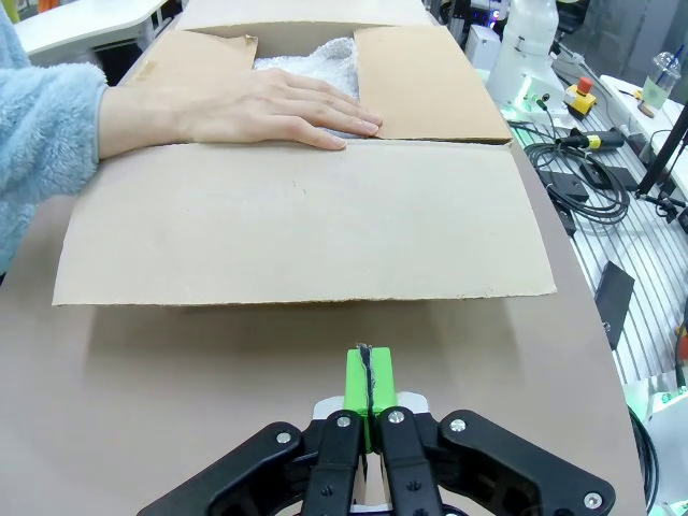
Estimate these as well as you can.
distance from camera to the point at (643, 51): 87.0 in.
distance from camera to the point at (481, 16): 83.6 in.
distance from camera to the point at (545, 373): 11.0 in.
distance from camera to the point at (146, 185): 10.0 in.
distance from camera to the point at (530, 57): 26.6 in.
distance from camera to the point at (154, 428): 9.4 in.
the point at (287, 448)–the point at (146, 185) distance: 9.0 in.
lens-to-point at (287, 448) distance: 3.7 in.
